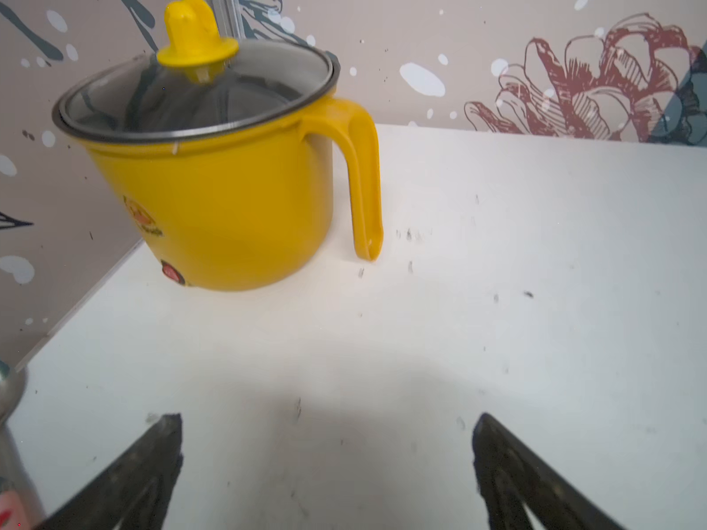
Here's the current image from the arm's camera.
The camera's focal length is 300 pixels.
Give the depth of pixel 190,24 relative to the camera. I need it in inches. Around 6.1 in.
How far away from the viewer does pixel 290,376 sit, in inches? Around 7.1 in.
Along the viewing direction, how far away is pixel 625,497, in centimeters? Around 15.2 cm.
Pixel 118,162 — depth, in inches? Around 5.4 in.
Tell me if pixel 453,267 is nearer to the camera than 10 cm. No.
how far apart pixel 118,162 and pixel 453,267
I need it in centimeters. Around 22.8 cm.
